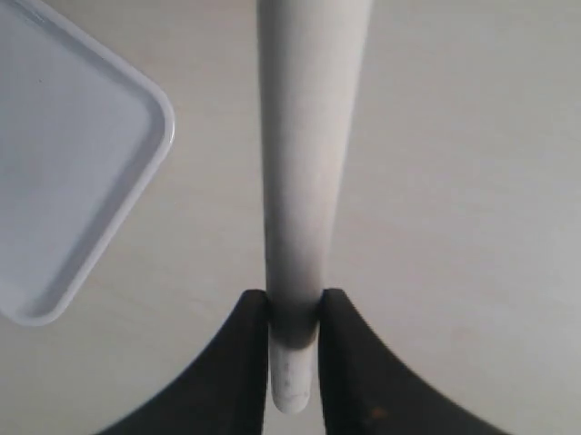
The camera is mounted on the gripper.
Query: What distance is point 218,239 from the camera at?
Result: approximately 29.1cm
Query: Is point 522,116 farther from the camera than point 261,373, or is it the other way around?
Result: point 522,116
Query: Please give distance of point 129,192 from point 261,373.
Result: approximately 21.6cm
